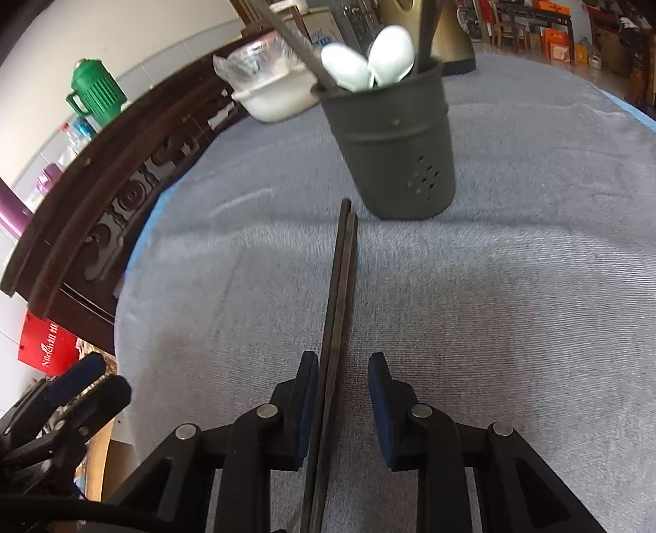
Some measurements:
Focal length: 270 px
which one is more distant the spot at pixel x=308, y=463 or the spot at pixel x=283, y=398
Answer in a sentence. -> Comparing how far the spot at pixel x=308, y=463 and the spot at pixel x=283, y=398 are from the camera, the farther is the spot at pixel x=308, y=463.
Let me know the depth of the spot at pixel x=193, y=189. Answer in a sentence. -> The range from the camera to the spot at pixel x=193, y=189 is 37.8 centimeters.
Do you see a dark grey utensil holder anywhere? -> Yes
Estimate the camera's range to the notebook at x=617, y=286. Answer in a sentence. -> I can't tell, because I don't see any notebook.
